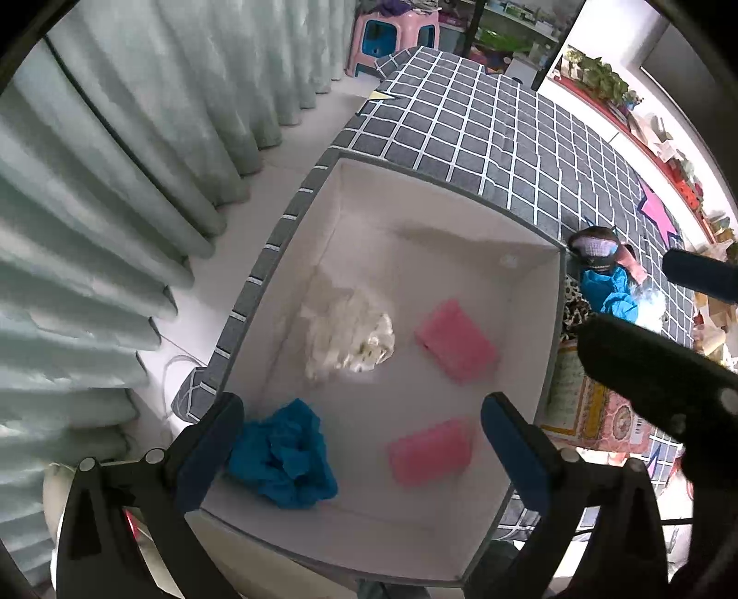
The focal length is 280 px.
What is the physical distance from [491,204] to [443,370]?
0.497 feet

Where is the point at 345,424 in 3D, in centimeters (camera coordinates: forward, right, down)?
(23.5, -1.4, 9.6)

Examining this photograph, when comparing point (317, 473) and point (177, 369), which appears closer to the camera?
point (317, 473)

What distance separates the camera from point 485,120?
33.3 centimetres

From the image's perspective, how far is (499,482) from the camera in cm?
15.8

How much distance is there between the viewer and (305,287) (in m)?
0.251

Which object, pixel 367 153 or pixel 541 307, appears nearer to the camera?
pixel 541 307

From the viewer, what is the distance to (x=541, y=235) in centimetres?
19.0

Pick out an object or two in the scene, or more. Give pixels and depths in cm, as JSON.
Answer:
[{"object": "blue cloth", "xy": [283, 454], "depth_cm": 18.7}, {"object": "white box", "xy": [521, 286], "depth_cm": 25.0}]

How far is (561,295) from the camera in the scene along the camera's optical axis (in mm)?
177

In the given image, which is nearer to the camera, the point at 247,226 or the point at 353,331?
the point at 353,331

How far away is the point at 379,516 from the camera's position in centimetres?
21.6

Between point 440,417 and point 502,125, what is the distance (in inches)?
17.15

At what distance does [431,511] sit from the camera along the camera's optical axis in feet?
0.713

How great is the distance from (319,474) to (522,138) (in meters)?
0.520

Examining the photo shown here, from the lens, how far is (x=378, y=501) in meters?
0.219

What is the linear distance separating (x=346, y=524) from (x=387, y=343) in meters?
0.165

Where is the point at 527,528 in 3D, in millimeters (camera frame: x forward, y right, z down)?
(212, 192, 247)
